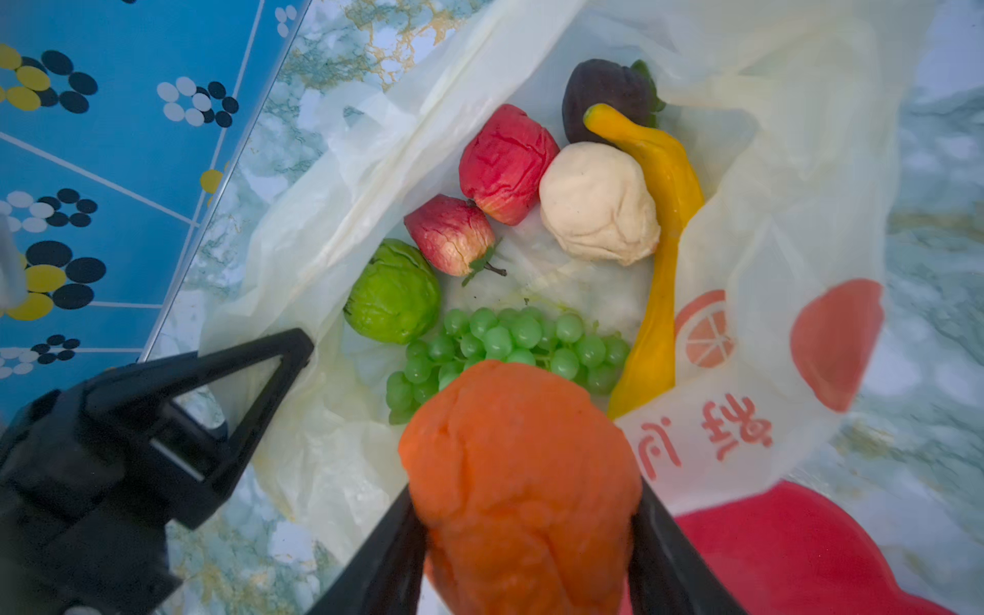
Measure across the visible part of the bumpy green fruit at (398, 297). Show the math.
Physical size ≈ 6.5 cm
Endpoints: (372, 339), (424, 258)
Apparent size = sqrt((424 - 372)^2 + (339 - 258)^2) = 96 px
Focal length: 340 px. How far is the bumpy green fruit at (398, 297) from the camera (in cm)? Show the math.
Depth = focal length * physical size / apparent size = 340 * 6.5 / 96 = 23.0 cm
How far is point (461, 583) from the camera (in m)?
0.074
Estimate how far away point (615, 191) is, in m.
0.196
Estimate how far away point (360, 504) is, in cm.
18.6
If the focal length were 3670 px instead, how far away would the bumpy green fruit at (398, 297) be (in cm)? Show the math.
Depth = focal length * physical size / apparent size = 3670 * 6.5 / 96 = 248.5 cm
